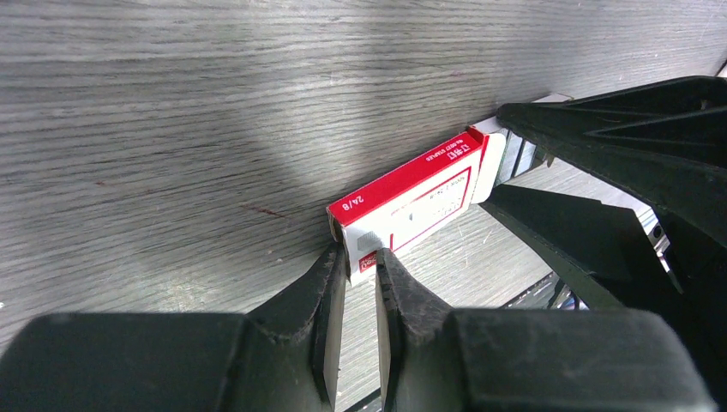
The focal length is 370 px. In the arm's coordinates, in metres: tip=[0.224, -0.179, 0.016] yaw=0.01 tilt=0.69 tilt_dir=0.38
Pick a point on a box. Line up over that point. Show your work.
Box: at (387, 216)
Where the gripper would land: (357, 252)
Error right in the image: about 0.008 m
Error up in the image: about 0.018 m
Image right, in the arm's axes = (cos(yaw), sin(yaw)) = (cos(0.01), sin(0.01)) = (1.000, 0.010)
Image up, in the arm's axes = (-sin(yaw), cos(yaw)) = (-0.010, 1.000)
Move = error right * image right + error up * image up = 0.008 * (1.000, 0.010) + 0.018 * (-0.010, 1.000) = (0.008, 0.018) m
Goal = tip + move = (0.224, -0.179) + (0.008, 0.018) = (0.232, -0.161) m
Distance to move = sqrt(0.008^2 + 0.018^2) = 0.01970 m
Lined up before moving (within 0.02 m)? 0.01970 < 0.02, so yes
